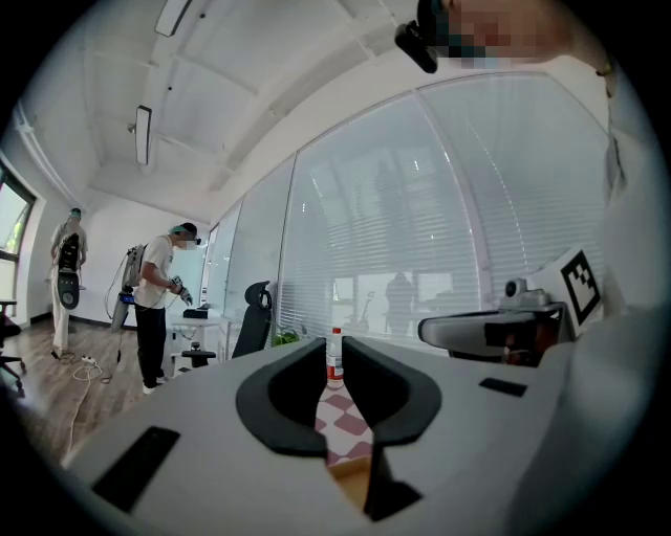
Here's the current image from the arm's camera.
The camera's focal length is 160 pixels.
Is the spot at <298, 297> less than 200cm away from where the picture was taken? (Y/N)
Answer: Y
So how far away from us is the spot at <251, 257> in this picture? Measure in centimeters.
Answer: The camera is 137.8cm from the spot at <251, 257>.
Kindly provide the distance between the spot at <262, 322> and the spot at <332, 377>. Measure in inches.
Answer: I'd say 18.4in.
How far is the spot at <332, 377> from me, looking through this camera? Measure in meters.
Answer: The depth is 0.506m.
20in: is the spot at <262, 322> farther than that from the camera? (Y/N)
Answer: Y
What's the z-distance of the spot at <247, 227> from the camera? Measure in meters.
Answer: Somewhere near 1.570m.
